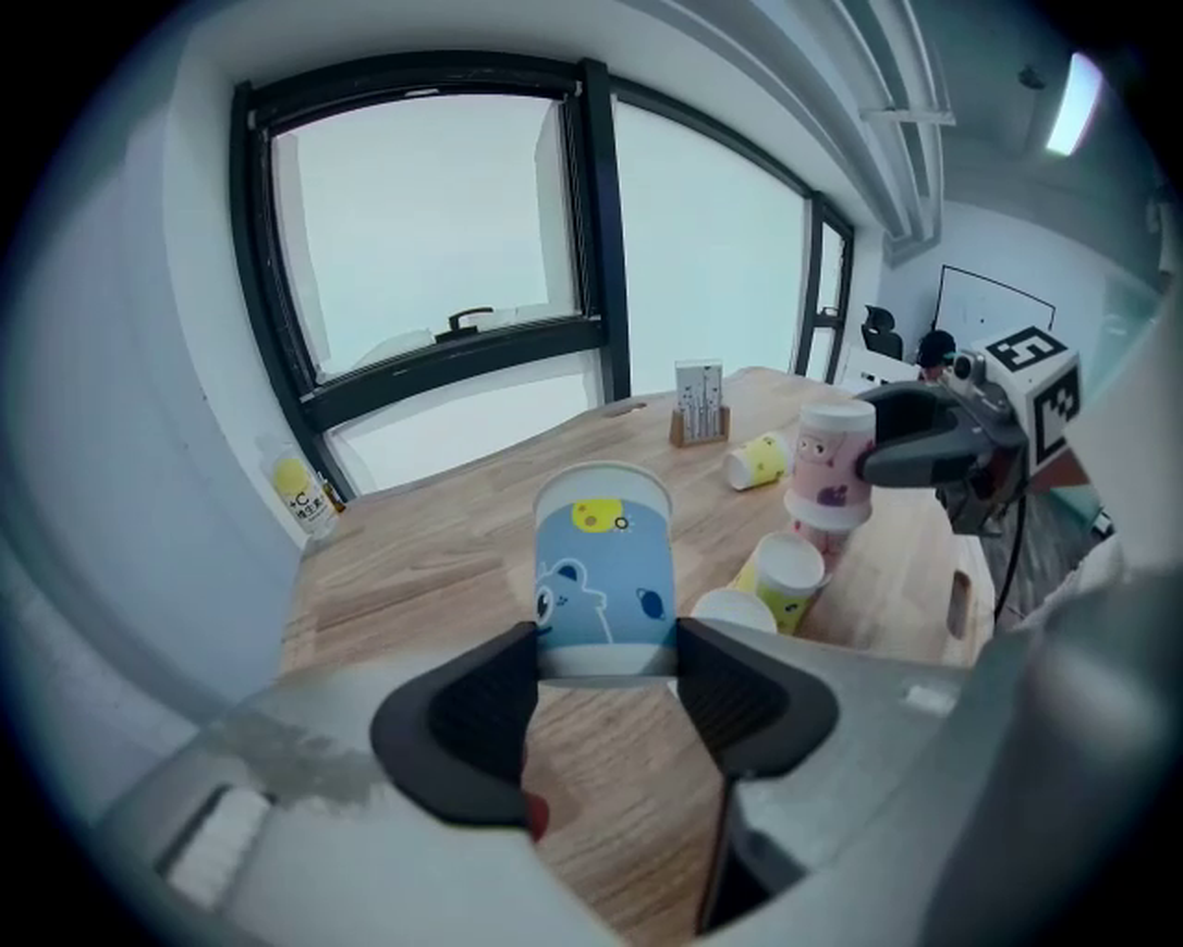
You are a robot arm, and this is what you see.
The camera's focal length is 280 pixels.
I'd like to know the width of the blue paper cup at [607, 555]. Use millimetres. Approximately 52mm
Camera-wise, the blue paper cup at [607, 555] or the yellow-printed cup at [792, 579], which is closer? The blue paper cup
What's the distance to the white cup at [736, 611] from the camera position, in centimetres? Approximately 15.6cm
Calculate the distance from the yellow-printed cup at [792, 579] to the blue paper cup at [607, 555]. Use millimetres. Approximately 156mm
